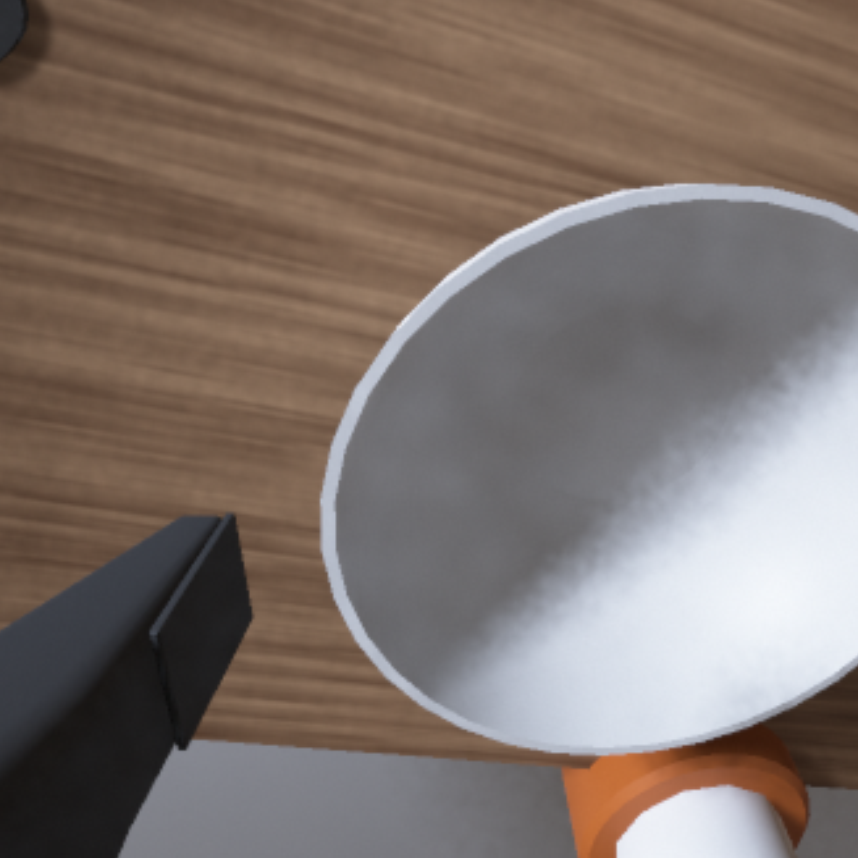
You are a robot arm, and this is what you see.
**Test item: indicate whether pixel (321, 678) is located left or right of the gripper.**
Left

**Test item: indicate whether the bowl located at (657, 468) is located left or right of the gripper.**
Right

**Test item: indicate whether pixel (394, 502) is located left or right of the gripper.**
Left

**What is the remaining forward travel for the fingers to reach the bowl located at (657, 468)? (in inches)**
5.2in

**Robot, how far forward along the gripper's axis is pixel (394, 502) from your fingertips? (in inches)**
3.8in

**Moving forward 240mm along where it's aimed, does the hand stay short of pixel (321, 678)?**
No

